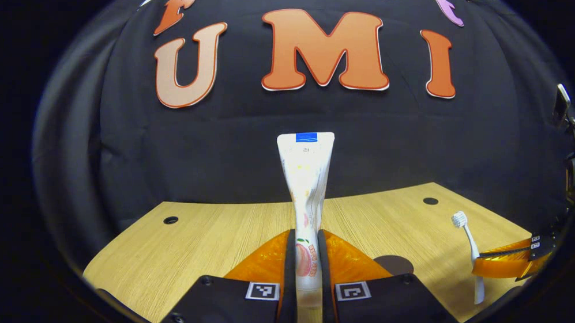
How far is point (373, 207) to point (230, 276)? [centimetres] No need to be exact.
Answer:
55
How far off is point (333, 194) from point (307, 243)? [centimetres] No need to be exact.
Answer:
52
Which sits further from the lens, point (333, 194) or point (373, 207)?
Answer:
point (333, 194)
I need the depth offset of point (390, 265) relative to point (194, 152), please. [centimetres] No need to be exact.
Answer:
-29
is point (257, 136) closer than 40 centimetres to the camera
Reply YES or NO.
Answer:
NO
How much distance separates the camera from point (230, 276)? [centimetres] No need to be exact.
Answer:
8
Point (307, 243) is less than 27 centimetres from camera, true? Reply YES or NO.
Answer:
YES
